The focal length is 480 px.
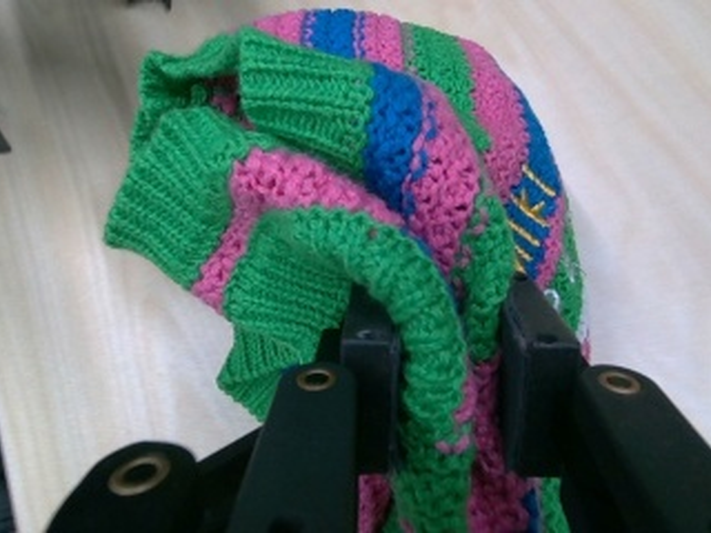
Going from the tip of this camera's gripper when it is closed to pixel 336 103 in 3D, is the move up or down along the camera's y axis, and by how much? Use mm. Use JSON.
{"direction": "up", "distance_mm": 34}

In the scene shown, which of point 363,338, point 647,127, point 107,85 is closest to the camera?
point 363,338

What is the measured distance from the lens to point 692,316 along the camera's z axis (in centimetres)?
16.8

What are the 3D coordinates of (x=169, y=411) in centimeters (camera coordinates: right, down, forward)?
(-7.0, 5.5, 18.7)

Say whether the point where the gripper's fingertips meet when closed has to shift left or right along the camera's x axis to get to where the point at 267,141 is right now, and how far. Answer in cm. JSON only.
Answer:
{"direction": "left", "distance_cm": 3.2}

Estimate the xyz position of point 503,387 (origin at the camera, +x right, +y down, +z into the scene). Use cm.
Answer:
(2.5, 2.0, 8.0)

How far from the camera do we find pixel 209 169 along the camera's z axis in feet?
0.29

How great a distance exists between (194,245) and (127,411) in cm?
12.1

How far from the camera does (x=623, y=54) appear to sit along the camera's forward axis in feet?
0.69

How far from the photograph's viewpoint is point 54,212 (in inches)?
9.00

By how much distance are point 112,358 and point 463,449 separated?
0.551 feet

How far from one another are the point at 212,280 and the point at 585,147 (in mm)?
168

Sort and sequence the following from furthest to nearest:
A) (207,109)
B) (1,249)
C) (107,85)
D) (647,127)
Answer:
(107,85), (1,249), (647,127), (207,109)

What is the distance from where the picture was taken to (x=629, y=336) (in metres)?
0.17

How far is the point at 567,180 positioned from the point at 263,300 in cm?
14.8

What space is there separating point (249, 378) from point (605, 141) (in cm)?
17.3

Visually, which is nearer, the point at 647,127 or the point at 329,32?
the point at 329,32

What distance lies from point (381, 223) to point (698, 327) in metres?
0.15

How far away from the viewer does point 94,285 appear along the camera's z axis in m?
0.21

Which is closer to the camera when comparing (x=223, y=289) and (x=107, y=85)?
(x=223, y=289)

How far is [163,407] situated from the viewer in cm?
18.8

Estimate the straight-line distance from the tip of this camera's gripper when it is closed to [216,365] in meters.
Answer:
0.11

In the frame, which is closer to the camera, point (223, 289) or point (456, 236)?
point (456, 236)

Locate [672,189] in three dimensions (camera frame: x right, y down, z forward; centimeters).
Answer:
(12.8, -3.1, 18.6)

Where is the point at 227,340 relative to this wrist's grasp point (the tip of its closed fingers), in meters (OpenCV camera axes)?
(-0.067, 0.023, 0.082)

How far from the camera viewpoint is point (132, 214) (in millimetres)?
101

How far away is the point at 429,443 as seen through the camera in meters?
0.07
